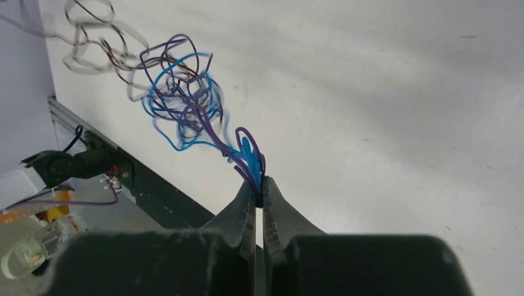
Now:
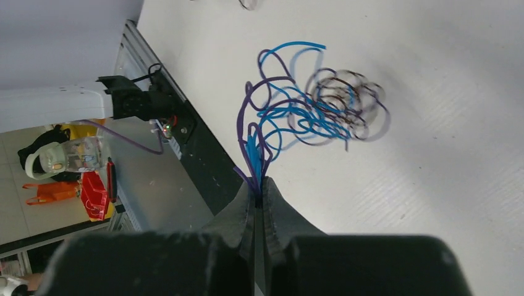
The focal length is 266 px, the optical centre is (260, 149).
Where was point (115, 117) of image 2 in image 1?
[49, 186]
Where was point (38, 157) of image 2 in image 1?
[12, 256]
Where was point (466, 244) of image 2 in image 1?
[361, 171]
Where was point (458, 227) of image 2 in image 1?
[348, 158]
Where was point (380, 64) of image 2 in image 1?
[228, 44]
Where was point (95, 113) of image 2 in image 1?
[26, 190]
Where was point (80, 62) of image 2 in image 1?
[21, 152]
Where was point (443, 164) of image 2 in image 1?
[311, 108]
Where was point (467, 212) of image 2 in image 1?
[347, 141]
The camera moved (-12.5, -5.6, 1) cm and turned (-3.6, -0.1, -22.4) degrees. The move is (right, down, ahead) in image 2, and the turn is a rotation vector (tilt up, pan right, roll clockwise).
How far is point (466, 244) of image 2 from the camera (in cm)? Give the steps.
In image 1: (361, 171)
Lens distortion: small
Without the rotation = (361, 171) rotated by (3.6, 0.1, 22.4) degrees = (348, 191)
Disparity in x = 348 - 466 = -118 px
Pixels from centre = 348 - 260 = 88 px
Depth = (focal length · move right - pixels from centre · move ahead) / disparity = (266 · (-12.5) - 88 · 1) / (-118) = (-3325 - 88) / (-118) = -3413 / (-118) = 28.9 cm
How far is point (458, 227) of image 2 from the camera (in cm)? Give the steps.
In image 1: (348, 158)
Lens distortion: small
Without the rotation = (348, 158) rotated by (3.6, 0.1, 22.4) degrees = (341, 175)
Disparity in x = 341 - 458 = -117 px
Pixels from centre = 341 - 260 = 81 px
Depth = (focal length · move right - pixels from centre · move ahead) / disparity = (266 · (-12.5) - 81 · 1) / (-117) = (-3325 - 81) / (-117) = -3406 / (-117) = 29.1 cm
